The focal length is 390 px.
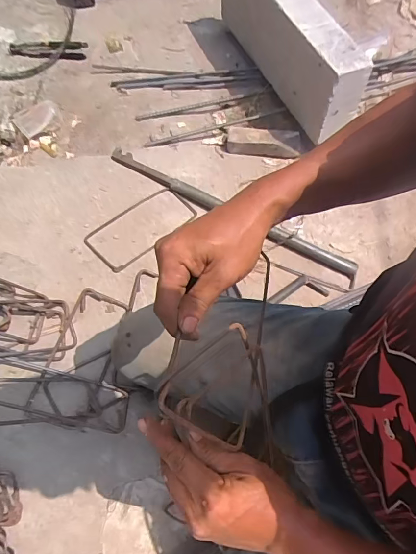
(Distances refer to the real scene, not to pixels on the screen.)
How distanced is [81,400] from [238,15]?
1169 millimetres

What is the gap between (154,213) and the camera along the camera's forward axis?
0.89 meters

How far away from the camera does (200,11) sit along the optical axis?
52.73 inches

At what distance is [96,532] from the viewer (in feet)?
1.82

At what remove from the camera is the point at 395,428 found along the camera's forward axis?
282mm

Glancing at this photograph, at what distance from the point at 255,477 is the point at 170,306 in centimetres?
16.2

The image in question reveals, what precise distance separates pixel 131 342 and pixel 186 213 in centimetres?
42.6

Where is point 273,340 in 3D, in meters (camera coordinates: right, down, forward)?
(0.085, 0.083, 0.489)

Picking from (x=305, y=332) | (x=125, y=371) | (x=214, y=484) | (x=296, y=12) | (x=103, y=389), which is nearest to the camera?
(x=214, y=484)

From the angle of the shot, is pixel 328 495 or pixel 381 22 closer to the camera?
pixel 328 495

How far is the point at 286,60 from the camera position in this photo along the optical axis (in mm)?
1006

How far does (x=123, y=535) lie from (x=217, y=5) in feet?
4.85

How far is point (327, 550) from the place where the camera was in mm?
291

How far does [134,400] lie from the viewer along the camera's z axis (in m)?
0.68

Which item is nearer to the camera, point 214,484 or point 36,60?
point 214,484

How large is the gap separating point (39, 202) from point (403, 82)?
1130 millimetres

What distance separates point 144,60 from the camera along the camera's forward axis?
119.4 cm

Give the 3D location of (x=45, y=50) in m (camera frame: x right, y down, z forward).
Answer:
(-0.461, -0.641, 1.224)

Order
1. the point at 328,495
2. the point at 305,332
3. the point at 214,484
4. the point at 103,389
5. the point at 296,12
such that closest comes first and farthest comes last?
1. the point at 214,484
2. the point at 328,495
3. the point at 305,332
4. the point at 103,389
5. the point at 296,12

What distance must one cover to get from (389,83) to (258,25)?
1.566ft

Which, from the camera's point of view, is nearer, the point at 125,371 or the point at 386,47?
the point at 125,371

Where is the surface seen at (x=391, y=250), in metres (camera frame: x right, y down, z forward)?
(0.468, -0.066, 0.963)

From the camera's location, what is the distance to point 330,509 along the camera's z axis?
16.08 inches
